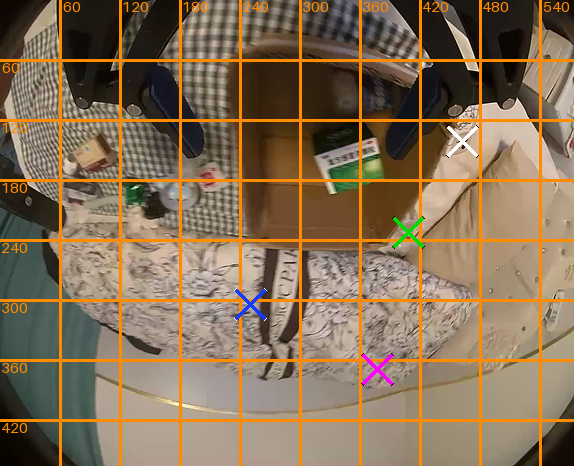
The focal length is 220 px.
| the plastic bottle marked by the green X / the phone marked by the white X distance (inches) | 10.2 |
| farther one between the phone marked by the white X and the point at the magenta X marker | point at the magenta X marker |
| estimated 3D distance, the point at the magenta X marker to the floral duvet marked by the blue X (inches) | 21.9 |
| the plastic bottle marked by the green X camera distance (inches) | 19.5 |
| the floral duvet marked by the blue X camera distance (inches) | 21.4 |
